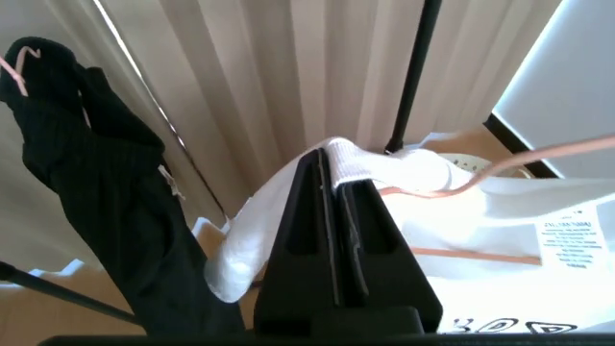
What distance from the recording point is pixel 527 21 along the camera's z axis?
105.4 cm

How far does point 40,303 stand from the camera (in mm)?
1311

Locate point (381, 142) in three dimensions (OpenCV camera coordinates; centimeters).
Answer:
(33.6, -13.4, 137.3)

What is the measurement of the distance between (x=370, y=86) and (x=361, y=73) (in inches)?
2.84

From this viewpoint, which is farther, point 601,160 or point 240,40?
point 601,160

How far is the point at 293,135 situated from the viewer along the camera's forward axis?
1.172 metres

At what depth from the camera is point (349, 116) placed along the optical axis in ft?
3.872

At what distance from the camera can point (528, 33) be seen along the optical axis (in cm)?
111.1

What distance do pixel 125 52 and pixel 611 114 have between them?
1703 mm

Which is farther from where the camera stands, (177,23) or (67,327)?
(67,327)

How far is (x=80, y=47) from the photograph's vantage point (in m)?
0.654

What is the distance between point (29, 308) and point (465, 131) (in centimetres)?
212.5

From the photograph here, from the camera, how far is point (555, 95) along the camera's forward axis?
4.572ft

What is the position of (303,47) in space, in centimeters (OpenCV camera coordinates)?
(-0.4, -35.4, 87.9)

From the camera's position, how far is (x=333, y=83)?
1.018 meters

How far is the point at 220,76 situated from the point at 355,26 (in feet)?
1.314

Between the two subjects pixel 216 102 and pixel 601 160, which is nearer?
pixel 216 102

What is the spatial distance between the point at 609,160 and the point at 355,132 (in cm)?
105.9

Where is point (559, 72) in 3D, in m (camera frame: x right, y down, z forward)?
(1.113, -0.438, 1.346)

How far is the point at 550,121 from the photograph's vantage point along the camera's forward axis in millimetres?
1470

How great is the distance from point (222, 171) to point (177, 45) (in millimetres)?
531
